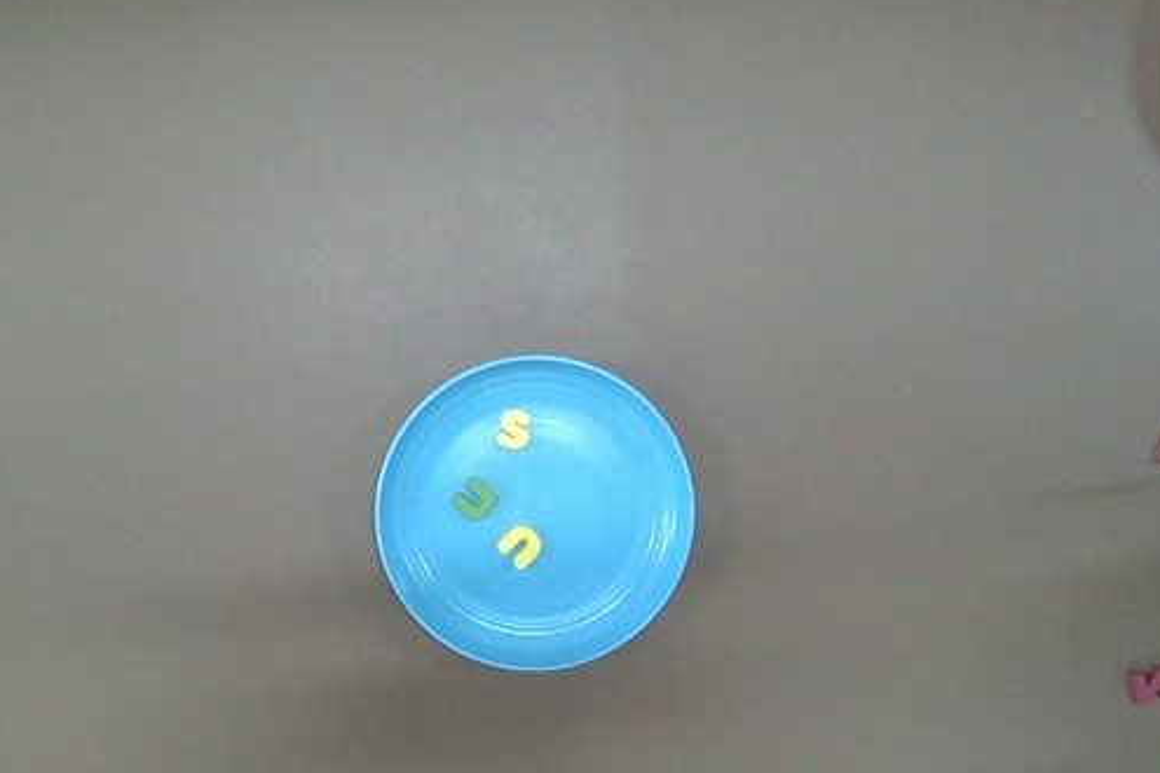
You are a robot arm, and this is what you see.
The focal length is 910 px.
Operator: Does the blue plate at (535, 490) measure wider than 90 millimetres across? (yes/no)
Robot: yes
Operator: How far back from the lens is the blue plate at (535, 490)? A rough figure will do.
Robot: Its depth is about 0.58 metres.
